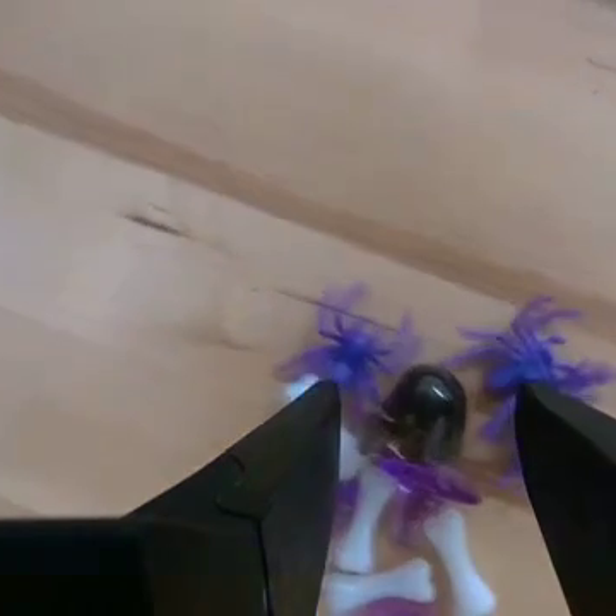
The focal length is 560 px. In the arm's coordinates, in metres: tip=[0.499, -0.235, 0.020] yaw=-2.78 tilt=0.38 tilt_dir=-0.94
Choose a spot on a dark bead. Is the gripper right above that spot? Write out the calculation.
Dark bead: pixel (425, 408)
Spot straight below the gripper: (437, 393)
Gap right in the image ≈ -0.002 m
Gap up in the image ≈ -0.003 m
Image right, in the arm's axes = (cos(yaw), sin(yaw)) = (cos(-2.78), sin(-2.78)) = (-0.935, -0.354)
Image up, in the arm's axes = (-sin(yaw), cos(yaw)) = (0.354, -0.935)
Move = gap right · image right + gap up · image up = -0.002 · (-0.935, -0.354) + (-0.003) · (0.354, -0.935) = (0.001, 0.004) m
Target = tip + move = (0.499, -0.235) + (0.001, 0.004) = (0.500, -0.231) m
Length of the move = √(0.001² + 0.004²) = 0.004 m
Lined up (within 0.02 m)? 0.004 < 0.02, so yes
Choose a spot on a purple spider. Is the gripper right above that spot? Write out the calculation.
Purple spider: pixel (363, 351)
Spot straight below the gripper: (437, 393)
Gap right in the image ≈ -0.017 m
Gap up in the image ≈ 0.009 m
Image right, in the arm's axes = (cos(yaw), sin(yaw)) = (cos(-2.78), sin(-2.78)) = (-0.935, -0.354)
Image up, in the arm's axes = (-sin(yaw), cos(yaw)) = (0.354, -0.935)
Move = gap right · image right + gap up · image up = -0.017 · (-0.935, -0.354) + 0.009 · (0.354, -0.935) = (0.019, -0.002) m
Target = tip + move = (0.499, -0.235) + (0.019, -0.002) = (0.518, -0.237) m
Length of the move = √(0.019² + (-0.002)²) = 0.019 m
Lined up (within 0.02 m)? 0.019 < 0.02, so yes
